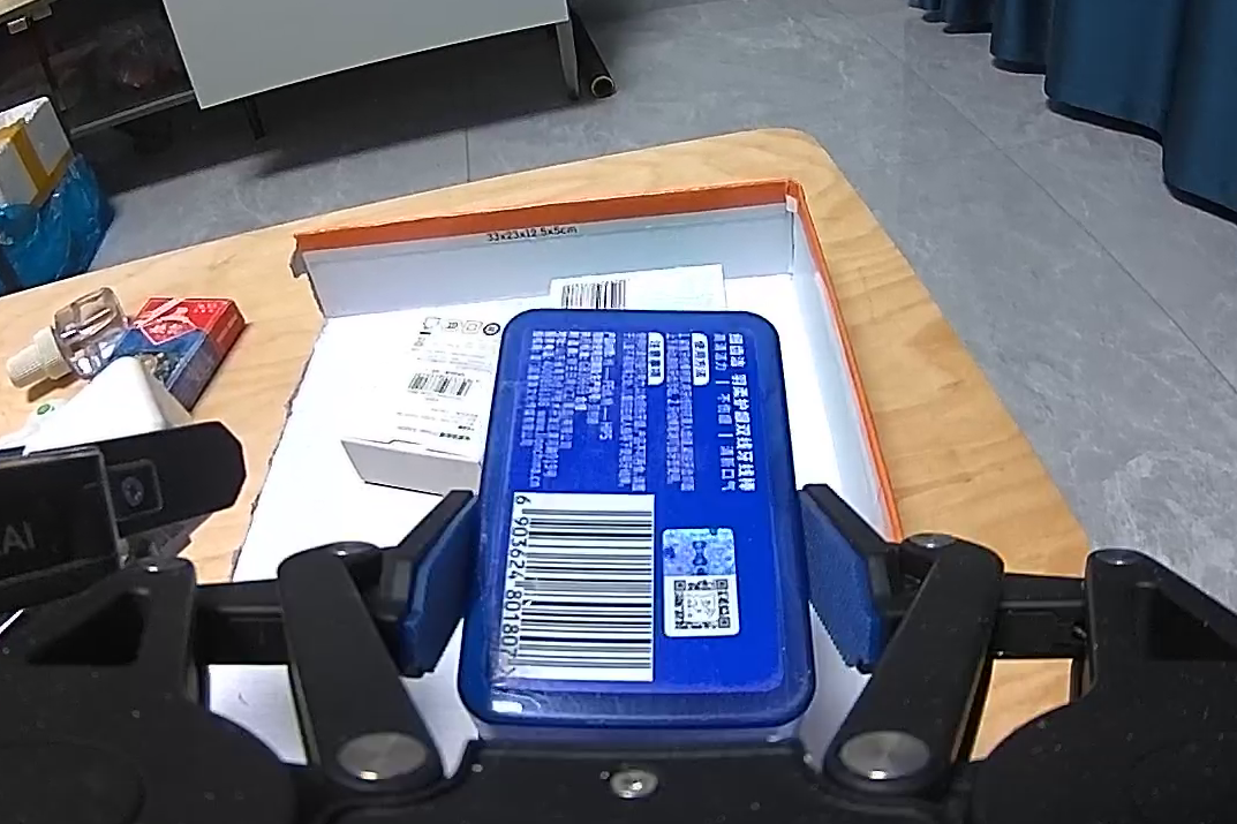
the blue plastic case span across: 49 mm
spatial distance the blue plastic case near (643, 572) to the orange-rimmed box near (375, 276): 287 mm
